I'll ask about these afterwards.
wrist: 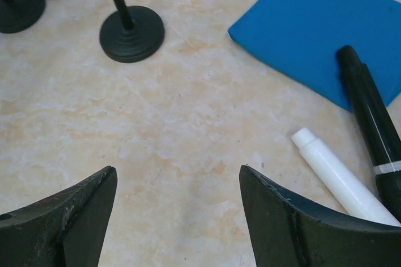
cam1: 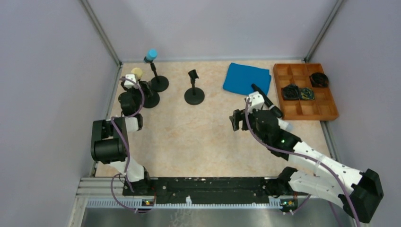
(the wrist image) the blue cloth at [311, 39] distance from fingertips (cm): 33
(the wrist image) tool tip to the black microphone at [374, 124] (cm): 27
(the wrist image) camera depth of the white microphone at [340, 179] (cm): 28
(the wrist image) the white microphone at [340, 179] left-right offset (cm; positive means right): 18
